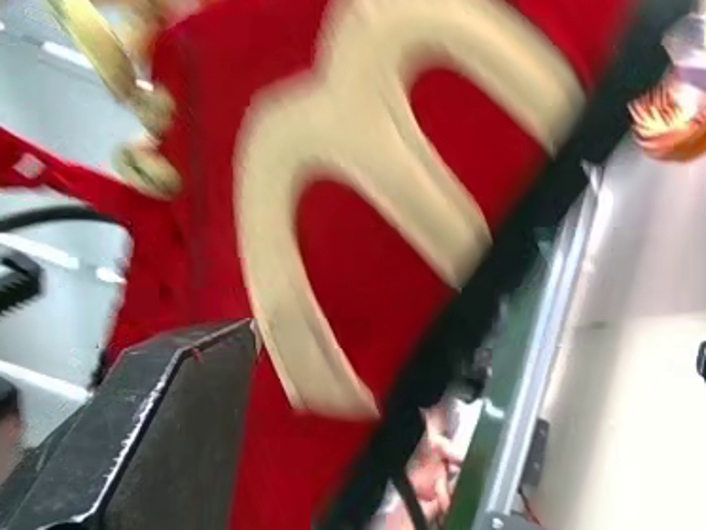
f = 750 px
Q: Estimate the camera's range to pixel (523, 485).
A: About 48.8 cm
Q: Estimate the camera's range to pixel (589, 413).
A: About 46.5 cm
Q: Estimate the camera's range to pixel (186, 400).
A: About 7.7 cm
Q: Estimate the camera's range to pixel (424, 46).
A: About 17.7 cm
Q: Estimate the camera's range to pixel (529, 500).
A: About 49.1 cm
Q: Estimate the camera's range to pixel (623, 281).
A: About 48.9 cm
